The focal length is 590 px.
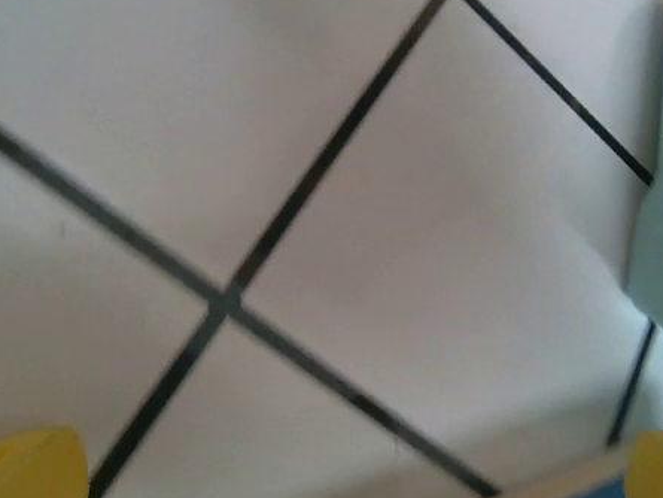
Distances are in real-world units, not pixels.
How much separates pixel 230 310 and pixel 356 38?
0.068m

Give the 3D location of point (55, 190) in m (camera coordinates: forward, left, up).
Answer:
(0.103, 0.048, 0.010)

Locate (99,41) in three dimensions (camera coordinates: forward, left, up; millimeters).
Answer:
(109, 43, 39)

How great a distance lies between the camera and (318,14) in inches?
5.10

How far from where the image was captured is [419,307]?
12.8cm

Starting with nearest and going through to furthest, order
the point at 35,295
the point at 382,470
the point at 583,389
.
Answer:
the point at 35,295
the point at 382,470
the point at 583,389

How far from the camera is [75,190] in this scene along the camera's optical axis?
0.104 meters

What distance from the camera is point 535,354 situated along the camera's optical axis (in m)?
0.139

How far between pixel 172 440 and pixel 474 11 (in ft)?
0.402

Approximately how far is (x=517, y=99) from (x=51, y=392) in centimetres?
12.4

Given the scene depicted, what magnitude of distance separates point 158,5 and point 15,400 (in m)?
0.076

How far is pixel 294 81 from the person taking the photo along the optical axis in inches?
4.90

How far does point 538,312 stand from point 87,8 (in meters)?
0.117

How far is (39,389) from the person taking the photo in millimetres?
97

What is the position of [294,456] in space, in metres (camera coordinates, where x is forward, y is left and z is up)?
(0.112, 0.007, -0.039)

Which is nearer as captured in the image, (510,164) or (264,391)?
(264,391)

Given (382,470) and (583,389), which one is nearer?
(382,470)

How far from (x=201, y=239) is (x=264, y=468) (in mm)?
44

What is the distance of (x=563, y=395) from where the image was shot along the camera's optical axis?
0.461 feet

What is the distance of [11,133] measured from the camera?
0.101 metres

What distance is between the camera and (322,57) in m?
0.128

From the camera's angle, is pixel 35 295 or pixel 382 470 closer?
pixel 35 295

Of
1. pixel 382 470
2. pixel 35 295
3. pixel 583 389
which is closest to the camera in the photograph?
pixel 35 295
